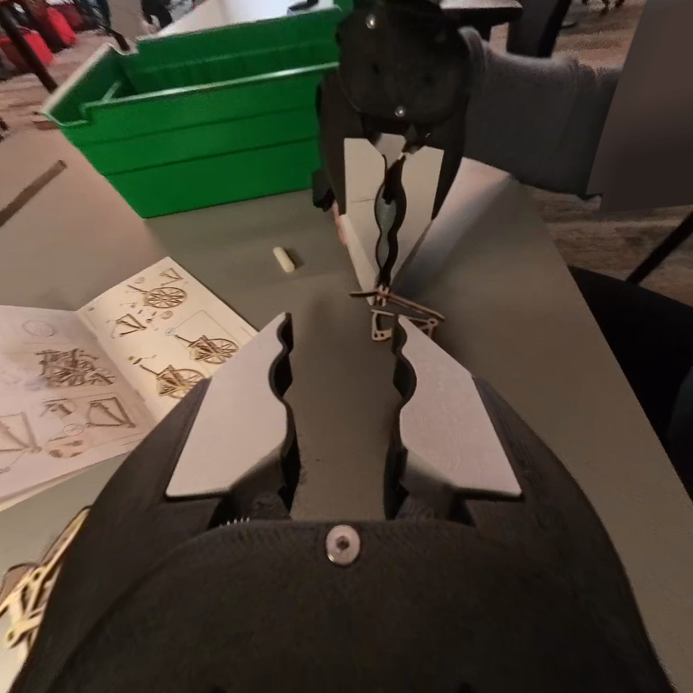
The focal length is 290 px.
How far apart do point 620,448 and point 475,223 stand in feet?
0.68

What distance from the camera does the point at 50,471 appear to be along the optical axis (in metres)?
0.14

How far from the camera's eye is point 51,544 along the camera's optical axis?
15.7cm

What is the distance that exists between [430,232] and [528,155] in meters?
0.11

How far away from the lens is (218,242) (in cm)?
28.8

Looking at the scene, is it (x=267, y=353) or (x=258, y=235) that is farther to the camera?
(x=258, y=235)

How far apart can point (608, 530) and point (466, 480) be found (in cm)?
14.0

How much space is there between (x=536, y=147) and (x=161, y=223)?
37.3 cm

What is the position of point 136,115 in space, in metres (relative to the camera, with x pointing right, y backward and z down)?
(-0.172, -0.239, -0.190)

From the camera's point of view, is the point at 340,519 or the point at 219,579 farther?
the point at 340,519

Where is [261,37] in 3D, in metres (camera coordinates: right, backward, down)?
(-0.104, -0.356, -0.379)

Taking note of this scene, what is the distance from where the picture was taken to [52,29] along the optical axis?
3.79 m

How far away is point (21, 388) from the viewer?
0.17m

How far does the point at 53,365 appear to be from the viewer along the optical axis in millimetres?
189

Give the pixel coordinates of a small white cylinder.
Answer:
[284,258]

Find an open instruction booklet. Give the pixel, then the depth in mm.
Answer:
(112,356), 221 mm

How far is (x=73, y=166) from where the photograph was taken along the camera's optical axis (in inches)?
15.89

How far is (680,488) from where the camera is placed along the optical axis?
14.8 cm

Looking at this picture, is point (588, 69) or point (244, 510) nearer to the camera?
point (244, 510)
